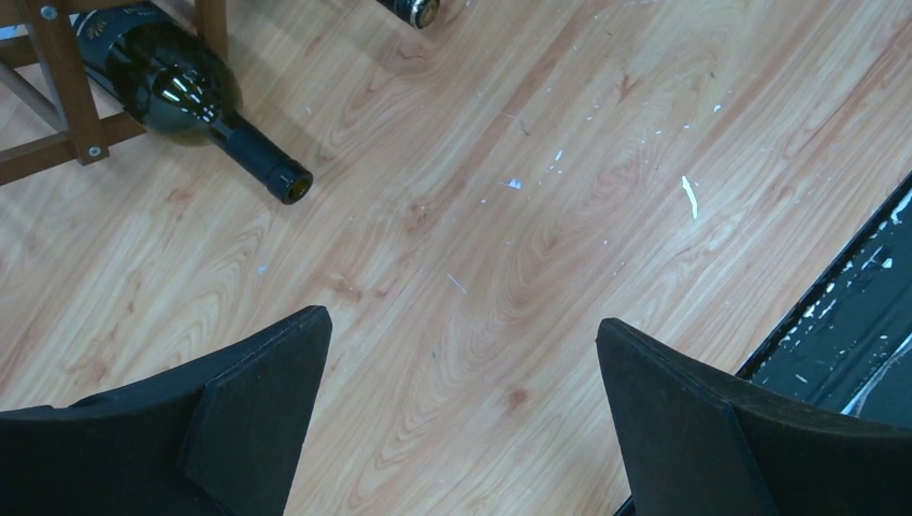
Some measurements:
Q: Which side edge of the image, right or left, would the bottle at (153, 65) reach first if pushed sideways along the shortest route out?
1. left
2. right
A: 1.
Q: If this photo were mirrored side-to-side, on which side of centre would the bottle at (153, 65) be: left or right?
1. left
2. right
A: 2.
